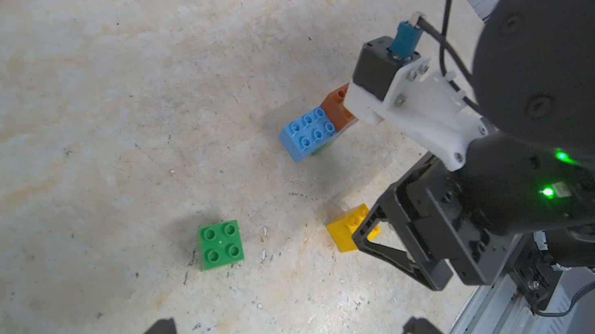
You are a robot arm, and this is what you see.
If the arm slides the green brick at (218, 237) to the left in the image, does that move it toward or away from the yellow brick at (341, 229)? Away from
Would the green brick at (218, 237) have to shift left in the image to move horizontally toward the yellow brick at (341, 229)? No
